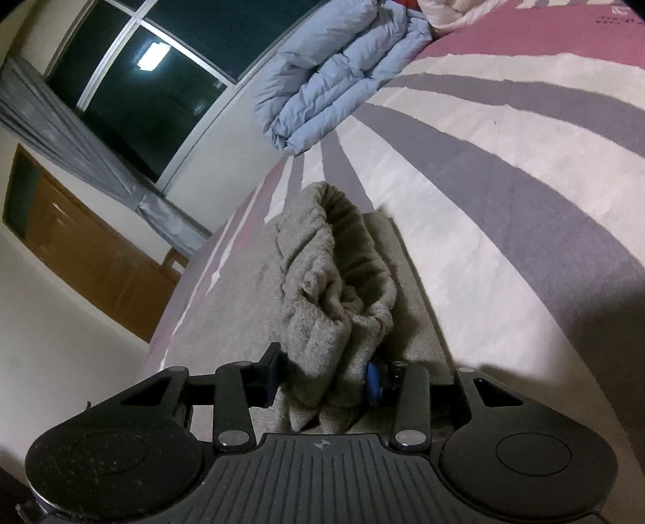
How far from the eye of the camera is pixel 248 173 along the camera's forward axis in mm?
1611

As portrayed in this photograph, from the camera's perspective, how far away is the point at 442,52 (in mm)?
432

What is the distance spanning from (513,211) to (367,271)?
9.0 cm

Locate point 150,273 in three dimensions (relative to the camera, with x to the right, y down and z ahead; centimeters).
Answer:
(-120.9, -3.5, 183.4)

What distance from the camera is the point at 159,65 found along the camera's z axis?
1235 millimetres

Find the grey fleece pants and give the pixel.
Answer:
(335, 282)

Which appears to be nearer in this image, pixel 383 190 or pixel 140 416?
pixel 140 416

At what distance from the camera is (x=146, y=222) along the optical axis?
1653 mm

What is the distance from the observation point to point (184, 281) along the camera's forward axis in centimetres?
112.9

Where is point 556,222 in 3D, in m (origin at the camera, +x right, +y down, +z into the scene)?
(0.114, -0.027, 0.113)

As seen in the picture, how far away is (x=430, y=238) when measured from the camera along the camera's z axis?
182 mm

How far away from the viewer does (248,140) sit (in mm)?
1516

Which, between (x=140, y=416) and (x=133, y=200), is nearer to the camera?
(x=140, y=416)

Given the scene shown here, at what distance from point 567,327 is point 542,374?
21 millimetres

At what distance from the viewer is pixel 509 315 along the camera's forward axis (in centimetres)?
11.2

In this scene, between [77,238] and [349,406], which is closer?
[349,406]

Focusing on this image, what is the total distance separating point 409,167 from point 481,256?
5.85 inches

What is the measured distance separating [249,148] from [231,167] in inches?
5.98
